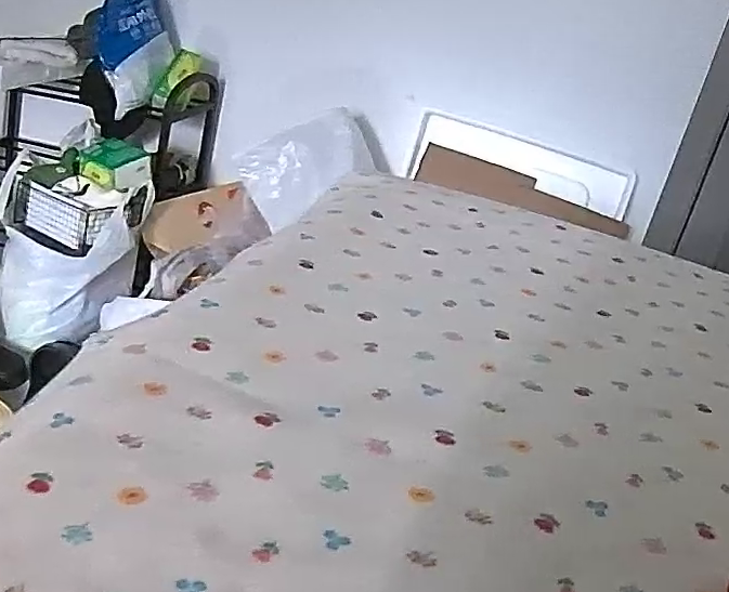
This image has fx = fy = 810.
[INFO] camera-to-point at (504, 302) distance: 1.2ft.
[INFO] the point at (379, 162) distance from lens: 5.8ft.
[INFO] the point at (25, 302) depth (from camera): 5.1ft.
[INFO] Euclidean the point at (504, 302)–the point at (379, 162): 4.7ft.
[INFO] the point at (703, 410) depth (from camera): 1.0ft.
